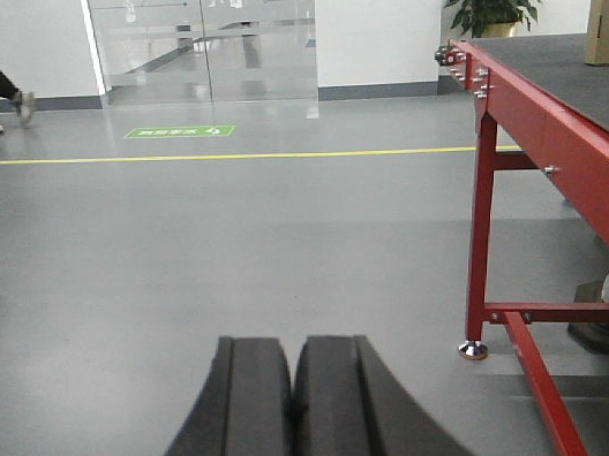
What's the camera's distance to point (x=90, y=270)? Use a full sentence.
From the look of it, point (x=90, y=270) is 219 cm from the camera.
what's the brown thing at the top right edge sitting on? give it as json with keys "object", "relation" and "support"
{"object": "brown box-like thing", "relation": "on", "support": "dark top of the red-framed table or conveyor"}
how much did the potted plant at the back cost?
can't tell from a photo
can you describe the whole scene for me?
it's an indoor space with a wide, smooth grey floor, crossed by a yellow line with a green marking beyond it. a red-framed table or conveyor with a dark top stands on the right, and there are white walls, glass panels and a leafy plant at the back. the dark gripper fingers show at the bottom of the view.
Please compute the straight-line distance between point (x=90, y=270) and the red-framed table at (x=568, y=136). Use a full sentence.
Measured in 3D, the distance from point (x=90, y=270) to the red-framed table at (x=568, y=136) is 183 cm.
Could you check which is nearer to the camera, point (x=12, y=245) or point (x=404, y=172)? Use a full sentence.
Of point (x=12, y=245) and point (x=404, y=172), the one in front from the camera's view is point (x=12, y=245).
